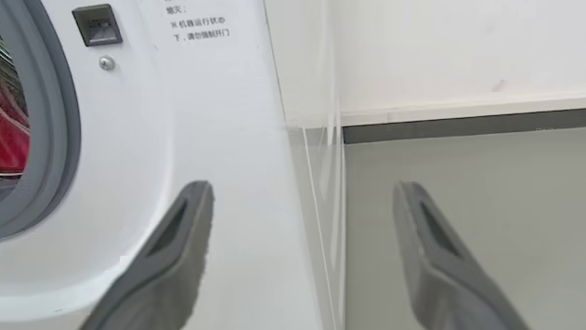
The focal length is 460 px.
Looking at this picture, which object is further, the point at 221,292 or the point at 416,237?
the point at 221,292

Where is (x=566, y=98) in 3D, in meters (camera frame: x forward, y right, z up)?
(0.854, 0.517, 0.127)

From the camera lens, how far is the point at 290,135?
0.913 feet

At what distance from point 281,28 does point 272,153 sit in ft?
0.241

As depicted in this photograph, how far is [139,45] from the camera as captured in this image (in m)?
0.263

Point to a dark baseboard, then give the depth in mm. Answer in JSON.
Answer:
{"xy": [521, 119], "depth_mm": 900}

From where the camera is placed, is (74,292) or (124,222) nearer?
(124,222)

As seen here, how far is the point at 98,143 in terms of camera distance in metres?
0.313

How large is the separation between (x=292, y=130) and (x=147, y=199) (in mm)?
125

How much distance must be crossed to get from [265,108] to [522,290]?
0.543 metres

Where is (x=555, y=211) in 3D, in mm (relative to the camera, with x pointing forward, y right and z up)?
(737, 430, -76)

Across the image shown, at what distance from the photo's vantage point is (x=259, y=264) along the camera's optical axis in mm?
339

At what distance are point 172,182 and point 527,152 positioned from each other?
0.774 meters

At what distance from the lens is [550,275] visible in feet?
2.102

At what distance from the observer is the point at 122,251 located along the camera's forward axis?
0.377 metres

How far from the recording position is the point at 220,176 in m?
0.291

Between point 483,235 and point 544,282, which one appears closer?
point 544,282

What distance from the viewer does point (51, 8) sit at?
0.846ft
